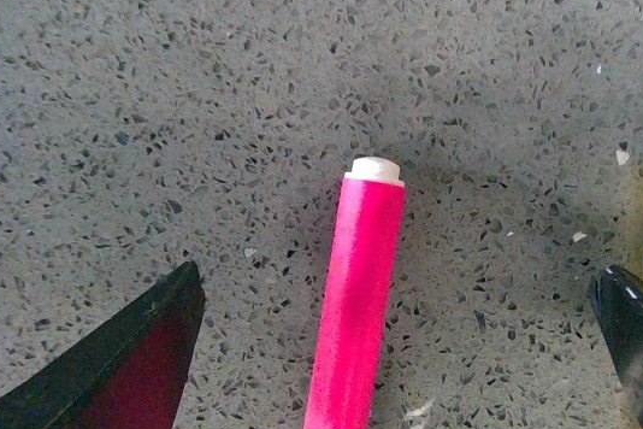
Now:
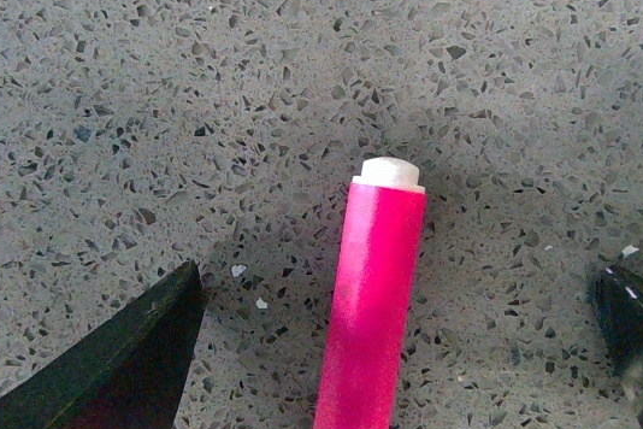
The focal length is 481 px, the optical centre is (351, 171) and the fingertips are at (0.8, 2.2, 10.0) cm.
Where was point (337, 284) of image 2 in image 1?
[331, 264]
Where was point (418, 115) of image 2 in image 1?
[400, 122]
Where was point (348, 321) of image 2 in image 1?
[339, 296]
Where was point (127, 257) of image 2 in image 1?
[157, 240]
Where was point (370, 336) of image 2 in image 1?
[356, 312]
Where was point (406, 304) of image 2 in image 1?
[389, 282]
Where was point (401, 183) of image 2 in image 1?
[383, 177]
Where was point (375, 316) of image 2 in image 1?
[361, 293]
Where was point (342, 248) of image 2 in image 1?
[335, 233]
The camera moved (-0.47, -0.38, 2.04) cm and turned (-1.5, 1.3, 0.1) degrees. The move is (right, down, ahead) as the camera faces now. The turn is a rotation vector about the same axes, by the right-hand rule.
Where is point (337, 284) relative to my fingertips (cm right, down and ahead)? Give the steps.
Match in image 1: (331, 264)
Lens distortion: small
With the camera's turn undone = (331, 264) rotated by (1.5, -1.3, -0.1) degrees = (320, 251)
Disparity in y = 251 - 284 = -33 px
Pixels from centre = 251 - 171 = 80 px
Depth = (focal length * move down - pixels from centre * move ahead) / disparity = (481 * (-0.38) - 80 * 2.04) / (-33) = (-182.78 - 163.2) / (-33) = -345.98 / (-33) = 10.5 cm
Right of the camera = (x - centre x) * depth / focal length = (337 - 351) * 10.5 / 481 = -0.3 cm
Down from the camera = (y - centre y) * depth / focal length = (284 - 171) * 10.5 / 481 = 2.5 cm
From the fingertips = (right, down, depth) - fingertips = (-0.3, 2.5, 10.5) - (0.8, 2.2, 10.0) = (-1.1, 0.3, 0.5) cm
Is that point where the fingertips would close? yes
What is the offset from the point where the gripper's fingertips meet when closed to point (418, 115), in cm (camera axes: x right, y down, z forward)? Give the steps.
Match in image 1: (400, 122)
Lens distortion: small
With the camera's turn undone = (400, 122) rotated by (1.5, -1.3, -0.1) degrees = (389, 109)
Disparity in x = 389 - 418 = -29 px
Pixels from centre = 389 - 351 = 38 px
Depth = (focal length * move right - pixels from centre * move ahead) / disparity = (481 * (-0.47) - 38 * 2.04) / (-29) = (-226.07 - 77.52) / (-29) = -303.59 / (-29) = 10.5 cm
Right of the camera = (x - centre x) * depth / focal length = (418 - 351) * 10.5 / 481 = 1.5 cm
Down from the camera = (y - centre y) * depth / focal length = (115 - 171) * 10.5 / 481 = -1.2 cm
From the fingertips = (right, down, depth) - fingertips = (1.5, -1.2, 10.5) - (0.8, 2.2, 10.0) = (0.7, -3.4, 0.5) cm
Is that point where the fingertips would close? no
